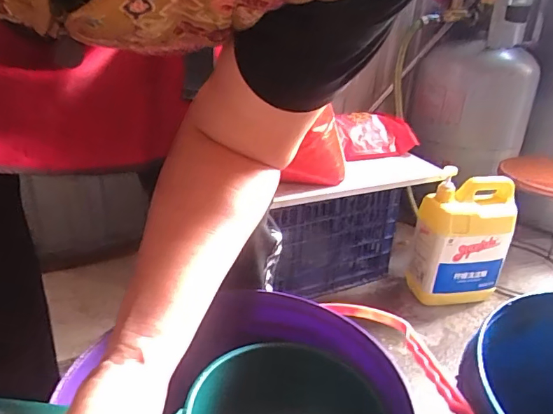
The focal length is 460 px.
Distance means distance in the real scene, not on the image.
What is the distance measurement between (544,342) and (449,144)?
1.778ft

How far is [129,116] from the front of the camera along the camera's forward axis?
1.459ft

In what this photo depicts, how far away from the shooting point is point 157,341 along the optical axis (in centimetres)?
29.8

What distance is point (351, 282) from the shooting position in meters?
1.17

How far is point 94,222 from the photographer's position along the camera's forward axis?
1183 mm

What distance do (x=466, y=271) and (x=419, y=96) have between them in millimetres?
504

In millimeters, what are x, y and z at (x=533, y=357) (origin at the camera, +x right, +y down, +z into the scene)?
(581, 340, 1043)

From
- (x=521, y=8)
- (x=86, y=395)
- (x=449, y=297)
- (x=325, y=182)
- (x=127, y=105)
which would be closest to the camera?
(x=86, y=395)

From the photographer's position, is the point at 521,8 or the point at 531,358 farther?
the point at 521,8

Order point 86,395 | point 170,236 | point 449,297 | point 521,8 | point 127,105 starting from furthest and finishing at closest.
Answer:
point 521,8 → point 449,297 → point 127,105 → point 170,236 → point 86,395

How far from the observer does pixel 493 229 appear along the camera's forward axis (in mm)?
1011

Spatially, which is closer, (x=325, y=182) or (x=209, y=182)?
(x=209, y=182)

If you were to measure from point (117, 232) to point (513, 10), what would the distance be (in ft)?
3.87

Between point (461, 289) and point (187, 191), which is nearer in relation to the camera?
point (187, 191)

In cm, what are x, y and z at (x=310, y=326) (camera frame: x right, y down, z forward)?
(3.6, 12.9, 49.3)

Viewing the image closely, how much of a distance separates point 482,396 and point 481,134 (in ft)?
3.34

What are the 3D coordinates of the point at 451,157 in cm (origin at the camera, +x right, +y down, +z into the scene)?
(47.6, -13.4, 124.9)

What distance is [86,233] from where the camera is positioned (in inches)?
46.06

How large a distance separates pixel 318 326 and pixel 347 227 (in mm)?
610

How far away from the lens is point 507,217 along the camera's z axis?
101.3cm

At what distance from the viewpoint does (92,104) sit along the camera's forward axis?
43.9 cm

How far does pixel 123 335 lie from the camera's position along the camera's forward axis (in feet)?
0.97

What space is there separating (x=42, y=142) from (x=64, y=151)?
0.063ft
